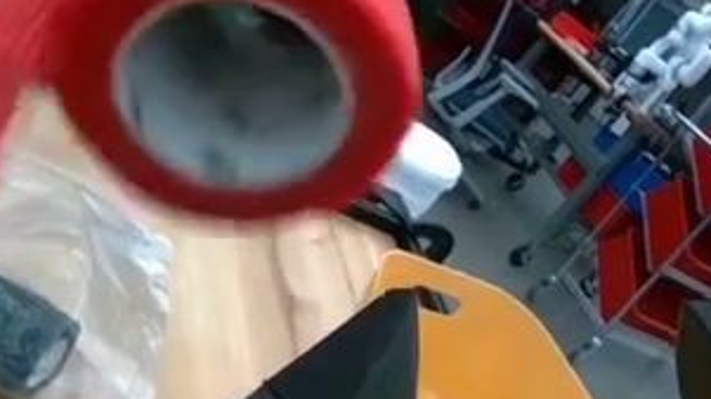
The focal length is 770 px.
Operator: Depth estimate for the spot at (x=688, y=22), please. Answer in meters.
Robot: ~3.308 m
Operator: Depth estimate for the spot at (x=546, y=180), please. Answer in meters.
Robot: ~4.377 m
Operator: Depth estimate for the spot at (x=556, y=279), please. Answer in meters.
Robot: ~3.547 m
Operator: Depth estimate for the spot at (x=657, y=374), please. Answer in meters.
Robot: ~3.705 m
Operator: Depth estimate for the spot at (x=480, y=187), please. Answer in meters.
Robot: ~4.202 m
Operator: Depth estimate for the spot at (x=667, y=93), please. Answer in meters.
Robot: ~3.406 m
